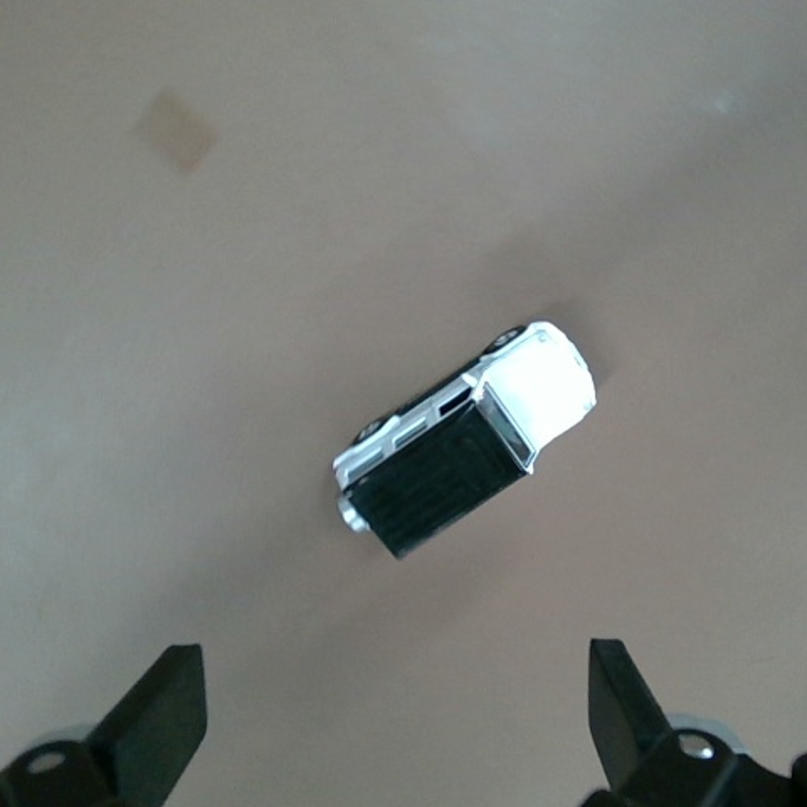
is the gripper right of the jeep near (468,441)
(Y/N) N.
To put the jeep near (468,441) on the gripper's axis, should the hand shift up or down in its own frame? Up.
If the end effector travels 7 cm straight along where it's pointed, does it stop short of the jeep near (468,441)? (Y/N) Y.
